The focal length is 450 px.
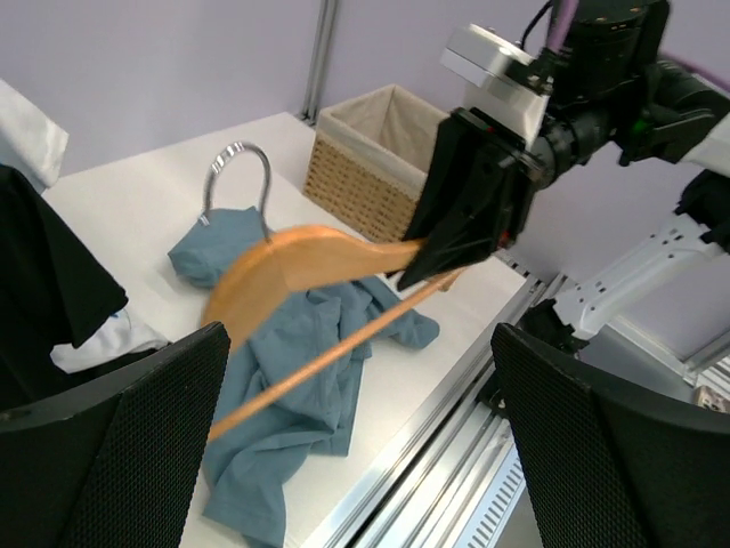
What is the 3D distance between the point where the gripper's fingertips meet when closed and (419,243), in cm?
19.0

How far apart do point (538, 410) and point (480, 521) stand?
522mm

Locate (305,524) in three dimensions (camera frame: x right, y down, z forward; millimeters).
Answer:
(-70, 279, 499)

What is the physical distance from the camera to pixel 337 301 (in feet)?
2.05

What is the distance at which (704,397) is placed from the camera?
785mm

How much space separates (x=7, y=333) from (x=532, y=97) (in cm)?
38.7

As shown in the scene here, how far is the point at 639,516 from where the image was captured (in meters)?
0.07

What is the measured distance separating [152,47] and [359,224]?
0.46 m

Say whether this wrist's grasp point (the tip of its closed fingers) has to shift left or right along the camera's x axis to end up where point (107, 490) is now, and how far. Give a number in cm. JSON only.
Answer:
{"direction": "left", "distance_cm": 4.6}

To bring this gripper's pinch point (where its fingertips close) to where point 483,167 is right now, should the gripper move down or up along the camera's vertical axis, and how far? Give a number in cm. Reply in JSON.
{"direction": "up", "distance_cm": 9.1}

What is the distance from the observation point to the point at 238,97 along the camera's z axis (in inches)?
37.69

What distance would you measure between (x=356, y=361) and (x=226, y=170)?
48.9 cm

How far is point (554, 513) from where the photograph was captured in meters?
0.10

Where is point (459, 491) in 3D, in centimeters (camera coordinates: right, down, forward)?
(11.9, 27.5, 56.9)

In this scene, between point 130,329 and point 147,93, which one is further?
point 147,93

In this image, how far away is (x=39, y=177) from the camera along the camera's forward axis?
347mm

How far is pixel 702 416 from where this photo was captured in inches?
2.93

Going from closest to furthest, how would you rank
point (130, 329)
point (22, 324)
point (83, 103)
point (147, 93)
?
1. point (22, 324)
2. point (130, 329)
3. point (83, 103)
4. point (147, 93)

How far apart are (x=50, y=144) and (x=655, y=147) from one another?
47.7 centimetres

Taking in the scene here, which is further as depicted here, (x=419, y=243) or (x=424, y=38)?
(x=424, y=38)

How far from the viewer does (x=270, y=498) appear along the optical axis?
464 mm

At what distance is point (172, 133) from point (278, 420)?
0.64 meters

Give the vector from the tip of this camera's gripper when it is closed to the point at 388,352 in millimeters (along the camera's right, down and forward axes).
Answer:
(35, 96, 543)

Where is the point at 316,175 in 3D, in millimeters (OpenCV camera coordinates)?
(-96, -197, 850)

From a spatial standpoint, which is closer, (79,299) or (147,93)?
(79,299)

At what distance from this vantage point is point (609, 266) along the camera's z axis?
1.933 ft

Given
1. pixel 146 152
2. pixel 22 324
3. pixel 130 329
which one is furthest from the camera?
pixel 146 152
